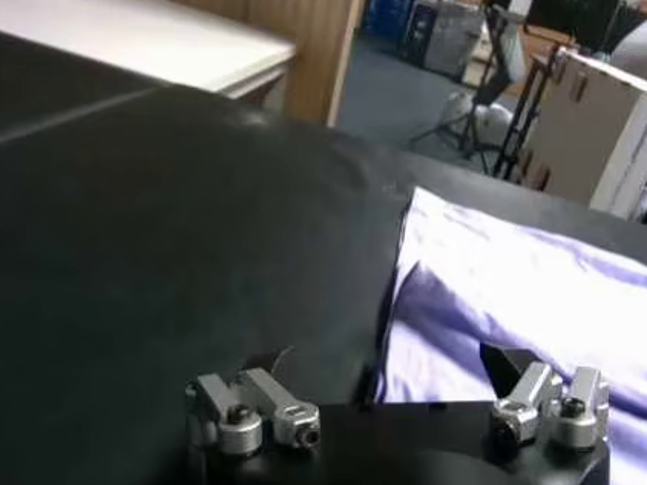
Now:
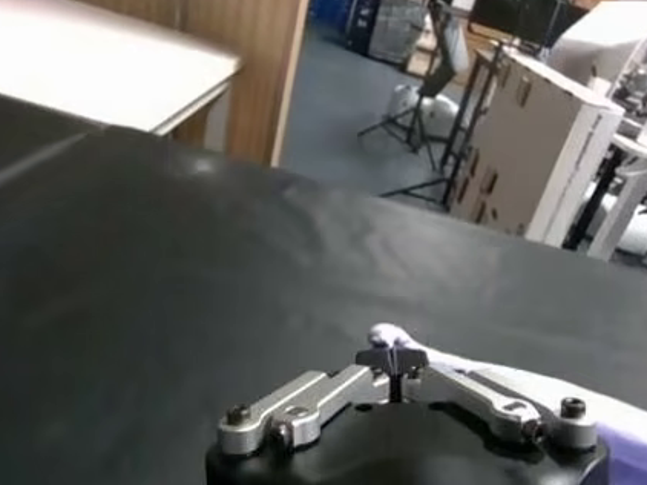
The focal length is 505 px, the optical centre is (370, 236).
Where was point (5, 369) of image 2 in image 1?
[73, 243]
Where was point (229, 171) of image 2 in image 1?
[282, 124]
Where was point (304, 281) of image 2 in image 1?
[346, 211]
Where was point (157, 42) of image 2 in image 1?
[220, 29]
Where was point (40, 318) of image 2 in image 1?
[105, 212]
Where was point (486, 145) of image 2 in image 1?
[539, 143]
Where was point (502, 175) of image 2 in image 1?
[554, 173]
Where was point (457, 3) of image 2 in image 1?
[514, 9]
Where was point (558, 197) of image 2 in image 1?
[614, 189]
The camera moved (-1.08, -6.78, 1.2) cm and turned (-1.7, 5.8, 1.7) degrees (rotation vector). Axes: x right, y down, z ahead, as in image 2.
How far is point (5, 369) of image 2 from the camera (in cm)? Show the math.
Same point in image 1: (73, 243)
Lens distortion: small
Corrected for the turn = (73, 243) rotated by (1.7, -5.8, -1.7) degrees = (0, 238)
Parallax in y = 238 - 369 = -131 px
Pixels from centre = 238 - 236 = 2 px
Depth = (focal length * move down - pixels from centre * move ahead) / parallax = (505 * (-6.78) - 2 * 1.2) / (-131) = (-3423.9 - 2.4) / (-131) = -3426.3 / (-131) = 26.2 cm
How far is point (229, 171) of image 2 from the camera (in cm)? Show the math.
Same point in image 1: (282, 124)
Lens distortion: small
Corrected for the turn = (282, 124) rotated by (1.7, -5.8, -1.7) degrees = (224, 109)
Parallax in y = 109 - 171 = -62 px
Pixels from centre = 109 - 236 = -127 px
Depth = (focal length * move down - pixels from centre * move ahead) / parallax = (505 * (-6.78) - (-127) * 1.2) / (-62) = (-3423.9 - (-152.4)) / (-62) = -3271.5 / (-62) = 52.8 cm
